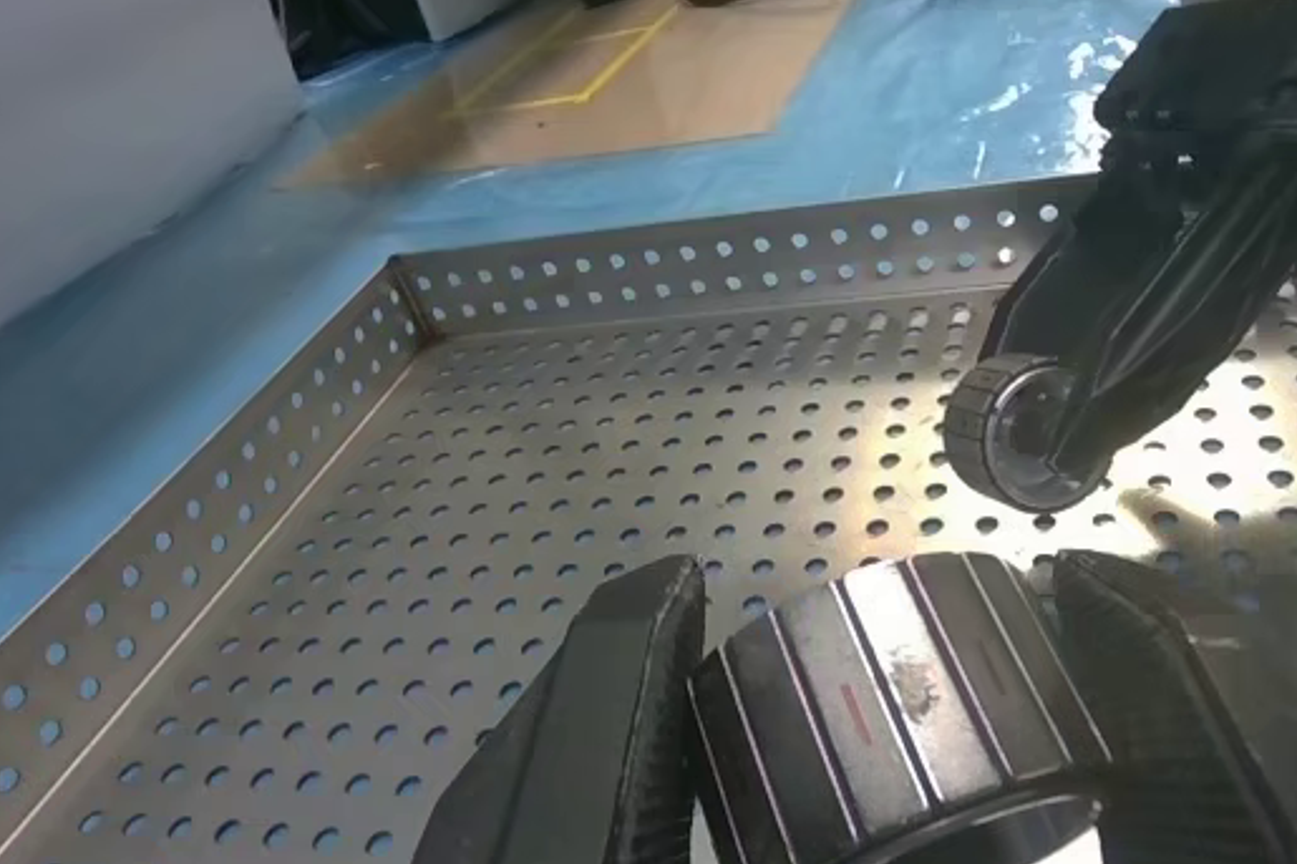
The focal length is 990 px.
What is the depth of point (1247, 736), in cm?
6.8
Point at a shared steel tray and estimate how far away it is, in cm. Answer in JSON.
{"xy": [225, 726], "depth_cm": 26.6}
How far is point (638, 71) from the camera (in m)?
0.700
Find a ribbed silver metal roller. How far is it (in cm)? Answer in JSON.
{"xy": [902, 746], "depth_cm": 8.1}
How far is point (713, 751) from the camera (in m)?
0.089
